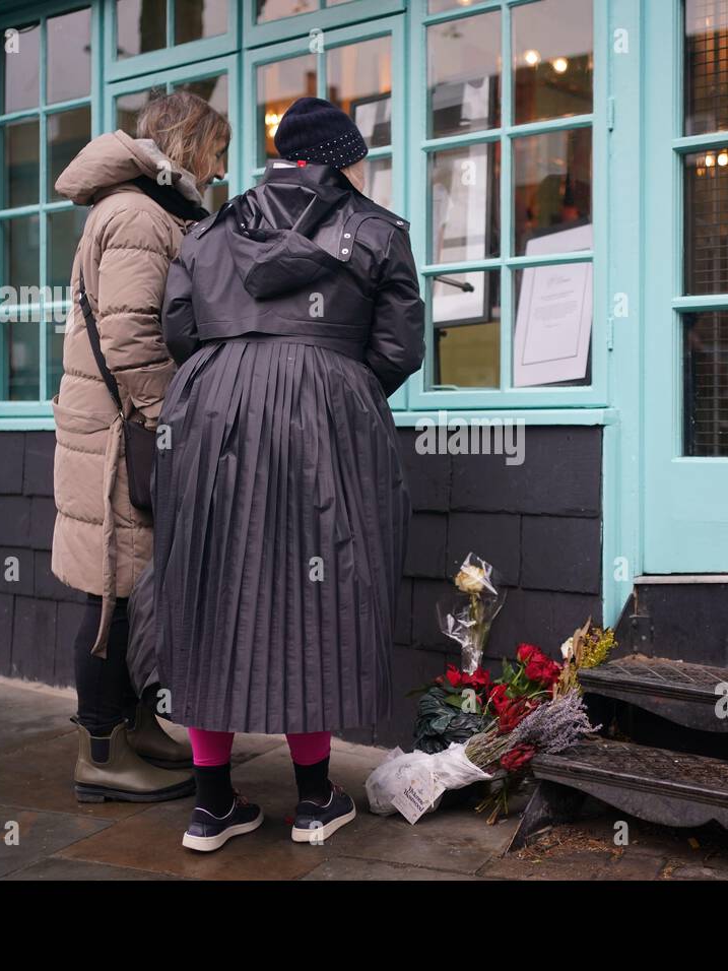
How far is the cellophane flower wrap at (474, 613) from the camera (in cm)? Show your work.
Edge pixels: (493, 568), (460, 669)
Real size ~ 33.5 cm
Size in the image = sqrt((493 - 460)**2 + (669 - 568)**2) = 106 px
Focal length ~ 1140 px
Distance = focal length * real size / size in the image = 1140 * 33.5 / 106 = 360.3 cm
